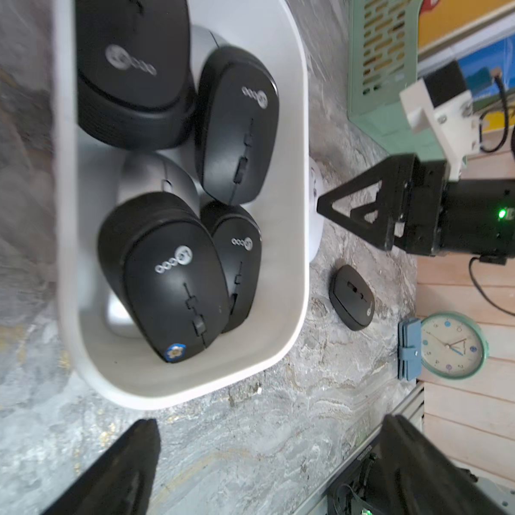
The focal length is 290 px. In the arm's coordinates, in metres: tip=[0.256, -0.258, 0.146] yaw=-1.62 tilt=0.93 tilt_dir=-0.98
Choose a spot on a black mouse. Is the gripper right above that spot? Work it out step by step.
Black mouse: at (349, 294)
Spot straight below the gripper: (149, 367)
Gap right in the picture ≈ 0.261 m
Gap up in the picture ≈ 0.022 m
Picture right, in the arm's axes = (cos(yaw), sin(yaw)) = (cos(-1.62), sin(-1.62)) = (-0.049, -0.999)
Picture up, in the arm's axes = (-sin(yaw), cos(yaw)) = (0.999, -0.049)
Move = gap right × picture right + gap up × picture up = 0.261 × (-0.049, -0.999) + 0.022 × (0.999, -0.049) = (0.009, -0.262) m
Goal = tip + move = (0.256, -0.258) + (0.009, -0.262) = (0.265, -0.520) m
Distance to move = √(0.009² + (-0.262)²) = 0.262 m
Lined up (within 0.02 m)? 0.262 ≥ 0.02, so no
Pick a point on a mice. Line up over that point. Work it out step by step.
Mice: at (238, 101)
Spot straight below the gripper: (149, 367)
Gap right in the picture ≈ 0.046 m
Gap up in the picture ≈ 0.148 m
Picture right, in the arm's axes = (cos(yaw), sin(yaw)) = (cos(-1.62), sin(-1.62)) = (-0.049, -0.999)
Picture up, in the arm's axes = (-sin(yaw), cos(yaw)) = (0.999, -0.049)
Move = gap right × picture right + gap up × picture up = 0.046 × (-0.049, -0.999) + 0.148 × (0.999, -0.049) = (0.146, -0.053) m
Goal = tip + move = (0.256, -0.258) + (0.146, -0.053) = (0.402, -0.311) m
Distance to move = √(0.146² + (-0.053)²) = 0.155 m
Lined up before moving (within 0.02 m)? 0.155 ≥ 0.02, so no
